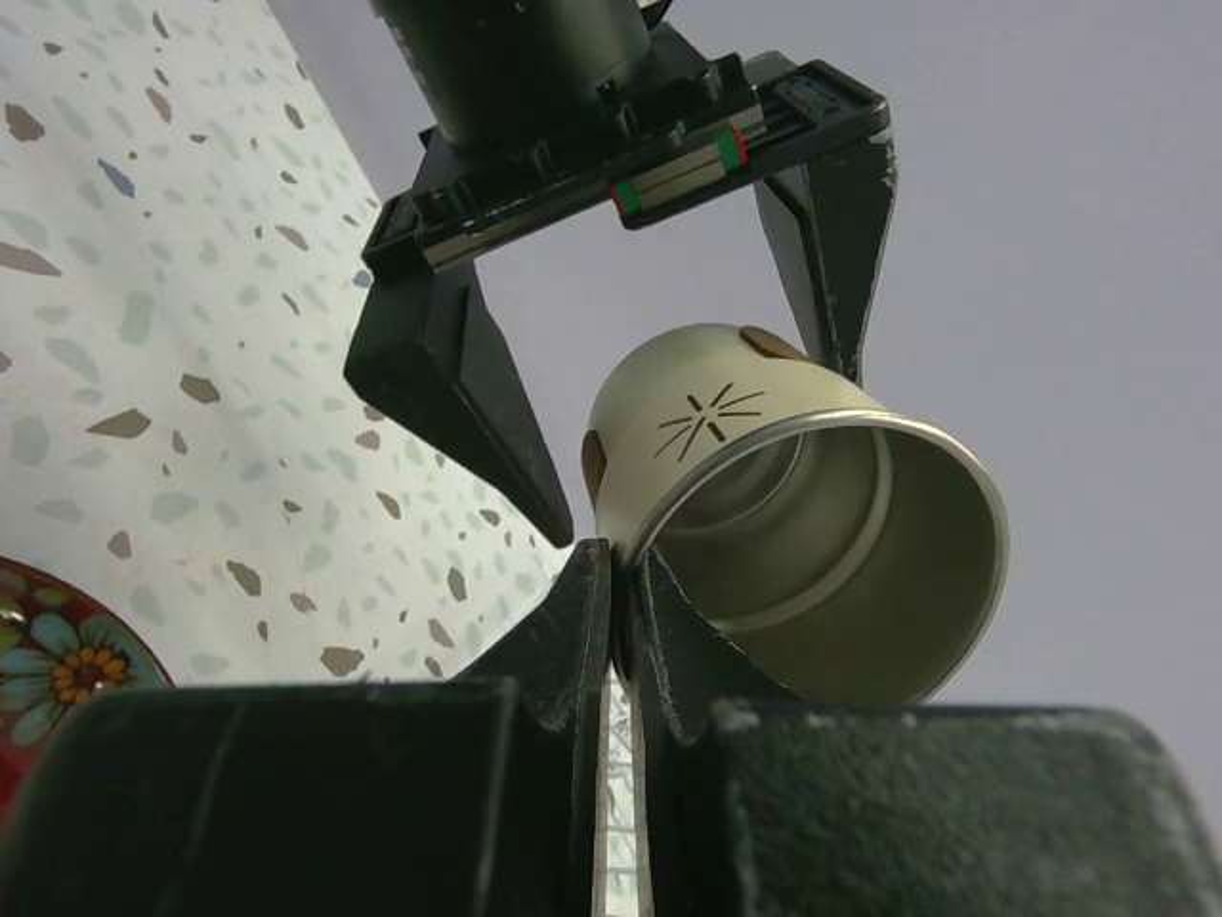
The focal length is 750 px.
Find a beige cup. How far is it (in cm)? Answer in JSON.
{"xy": [821, 520], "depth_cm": 18.6}
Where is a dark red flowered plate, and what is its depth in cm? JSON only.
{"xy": [65, 648], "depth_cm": 24.0}
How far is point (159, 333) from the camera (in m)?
0.336
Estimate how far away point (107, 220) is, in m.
0.336
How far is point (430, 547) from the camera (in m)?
0.437
